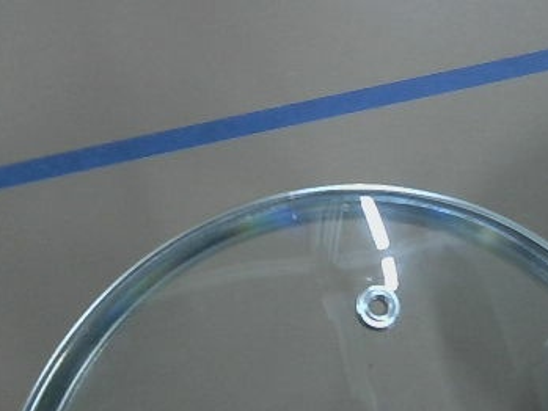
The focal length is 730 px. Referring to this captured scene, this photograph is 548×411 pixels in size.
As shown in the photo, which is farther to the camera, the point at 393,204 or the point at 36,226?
the point at 36,226

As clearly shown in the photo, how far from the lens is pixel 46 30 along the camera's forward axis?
337 millimetres

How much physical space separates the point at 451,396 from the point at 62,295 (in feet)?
0.55

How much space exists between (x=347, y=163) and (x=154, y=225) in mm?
89

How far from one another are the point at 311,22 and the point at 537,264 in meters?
0.17

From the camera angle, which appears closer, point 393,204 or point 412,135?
point 393,204

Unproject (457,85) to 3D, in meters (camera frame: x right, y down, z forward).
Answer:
(0.085, -0.056, 0.330)

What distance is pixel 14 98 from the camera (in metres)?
0.33

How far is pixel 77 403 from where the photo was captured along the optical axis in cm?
22.3

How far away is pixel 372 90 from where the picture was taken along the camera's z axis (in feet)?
1.09

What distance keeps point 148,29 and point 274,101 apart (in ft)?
0.22

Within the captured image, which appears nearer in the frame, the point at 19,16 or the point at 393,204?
the point at 393,204

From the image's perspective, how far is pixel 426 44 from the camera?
1.092 ft

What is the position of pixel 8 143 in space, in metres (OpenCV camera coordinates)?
(-0.116, -0.028, 0.332)

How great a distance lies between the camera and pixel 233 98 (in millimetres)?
332

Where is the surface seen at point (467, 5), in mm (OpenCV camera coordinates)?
(91, -95, 335)

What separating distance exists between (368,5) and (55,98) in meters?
0.15

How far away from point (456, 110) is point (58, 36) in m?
0.18

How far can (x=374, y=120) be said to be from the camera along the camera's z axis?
0.33m

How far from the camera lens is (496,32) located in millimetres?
333

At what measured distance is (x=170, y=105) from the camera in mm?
332
